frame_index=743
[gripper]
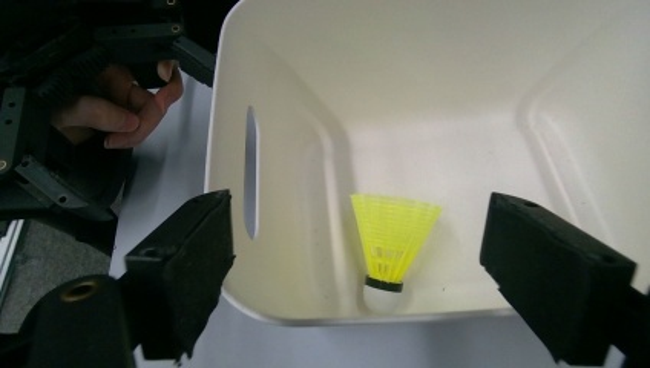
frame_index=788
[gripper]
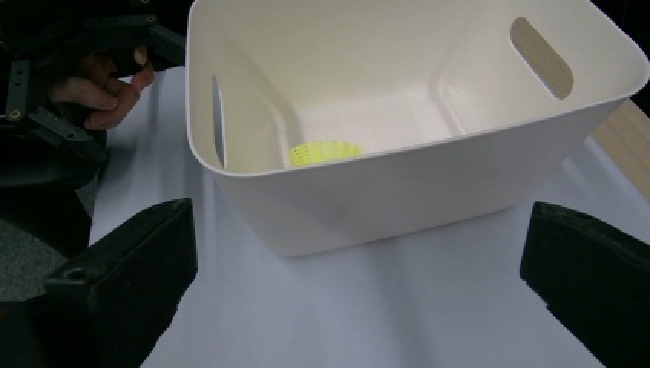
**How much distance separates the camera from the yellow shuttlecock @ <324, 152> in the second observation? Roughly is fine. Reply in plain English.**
Somewhere near 297 mm.

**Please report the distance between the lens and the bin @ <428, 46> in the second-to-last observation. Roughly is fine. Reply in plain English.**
Around 243 mm.

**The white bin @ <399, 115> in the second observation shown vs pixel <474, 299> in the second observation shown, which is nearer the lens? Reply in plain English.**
Pixel <474, 299> in the second observation shown, by the look of it.

